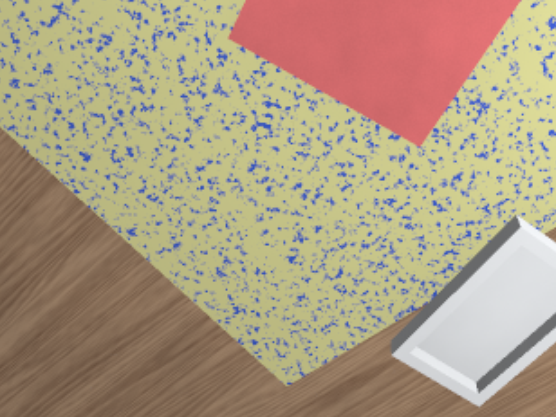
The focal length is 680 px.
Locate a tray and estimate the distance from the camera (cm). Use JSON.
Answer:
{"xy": [500, 313], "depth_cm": 37.5}

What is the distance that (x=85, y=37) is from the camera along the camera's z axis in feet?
1.090

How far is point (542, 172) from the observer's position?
1.104 ft

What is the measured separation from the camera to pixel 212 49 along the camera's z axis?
1.076ft

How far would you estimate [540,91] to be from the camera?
12.53 inches

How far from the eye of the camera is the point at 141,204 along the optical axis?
371 millimetres

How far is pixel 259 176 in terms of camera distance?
13.98 inches
